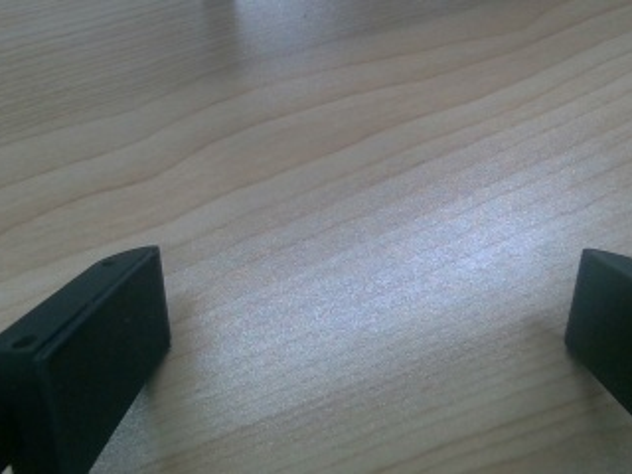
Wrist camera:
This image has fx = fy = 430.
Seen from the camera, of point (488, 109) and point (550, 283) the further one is point (488, 109).
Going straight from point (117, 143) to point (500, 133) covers 11.3 centimeters.
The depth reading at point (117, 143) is 12.7 centimeters.
